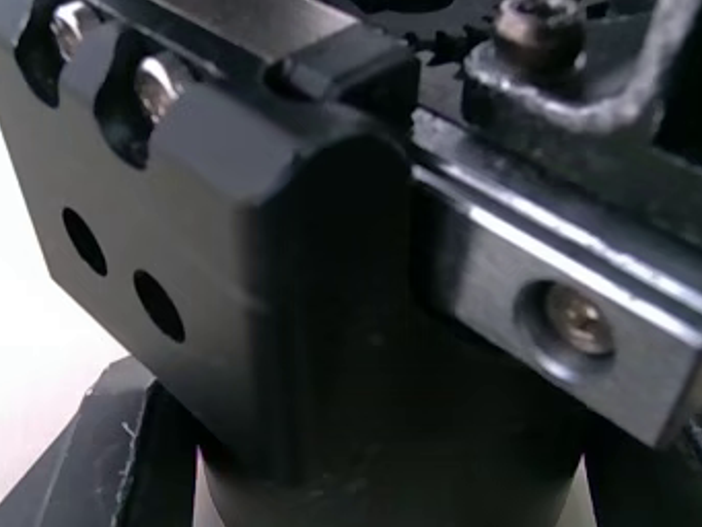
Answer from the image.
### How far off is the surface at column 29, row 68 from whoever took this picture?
6.0 centimeters

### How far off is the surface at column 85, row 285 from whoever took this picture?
6.7 centimeters

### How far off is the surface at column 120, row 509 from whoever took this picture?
6.0 centimeters

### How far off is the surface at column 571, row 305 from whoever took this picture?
5.1 centimeters

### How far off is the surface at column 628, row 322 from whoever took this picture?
5.0 centimeters

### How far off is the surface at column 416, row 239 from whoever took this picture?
5.5 centimeters

